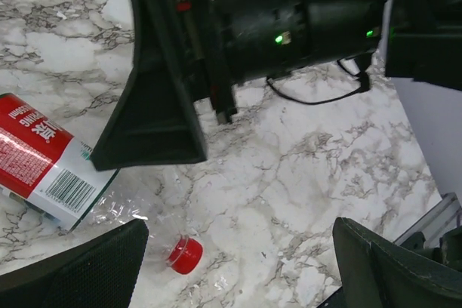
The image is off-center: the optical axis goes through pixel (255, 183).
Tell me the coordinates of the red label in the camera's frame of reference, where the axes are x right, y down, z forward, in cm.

[-16.2, -2.6, 21.3]

